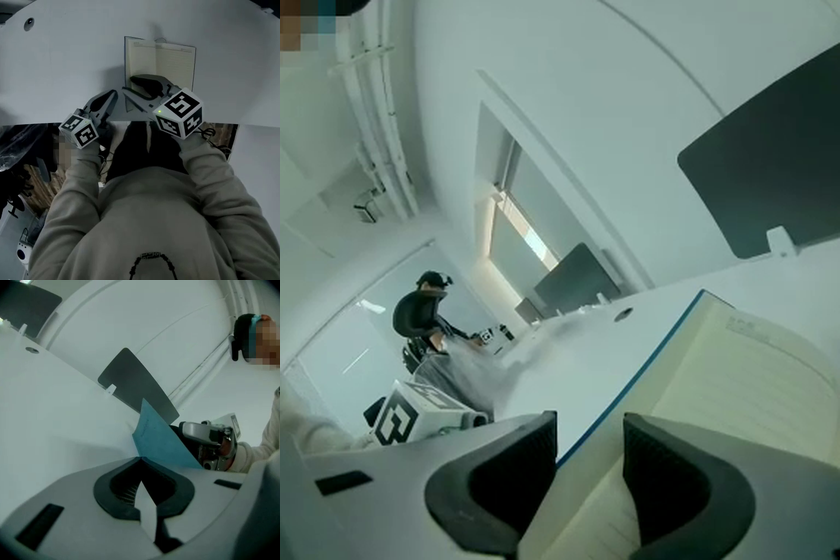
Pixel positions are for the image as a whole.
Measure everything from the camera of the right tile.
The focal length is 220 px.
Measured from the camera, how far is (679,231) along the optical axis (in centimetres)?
55.4

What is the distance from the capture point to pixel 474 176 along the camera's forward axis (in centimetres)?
131.9

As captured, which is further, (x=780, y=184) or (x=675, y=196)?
(x=675, y=196)

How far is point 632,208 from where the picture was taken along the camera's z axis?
641mm

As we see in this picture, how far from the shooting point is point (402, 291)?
247.5 centimetres

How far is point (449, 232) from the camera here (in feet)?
9.00

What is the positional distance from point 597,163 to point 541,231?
89.0 centimetres

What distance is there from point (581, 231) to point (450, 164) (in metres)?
1.18

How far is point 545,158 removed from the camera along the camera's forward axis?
2.513 ft

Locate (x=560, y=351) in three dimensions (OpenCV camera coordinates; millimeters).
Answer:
(0, 253, 761)

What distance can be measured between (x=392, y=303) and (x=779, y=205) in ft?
10.68

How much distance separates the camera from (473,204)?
5.361 ft

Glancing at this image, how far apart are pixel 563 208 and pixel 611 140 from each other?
2.071 feet

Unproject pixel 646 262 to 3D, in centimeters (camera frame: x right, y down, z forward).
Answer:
(29.5, -6.2, 71.5)

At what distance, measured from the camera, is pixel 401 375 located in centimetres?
221.5

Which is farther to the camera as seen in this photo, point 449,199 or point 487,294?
point 487,294

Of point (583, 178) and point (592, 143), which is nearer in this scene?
point (592, 143)

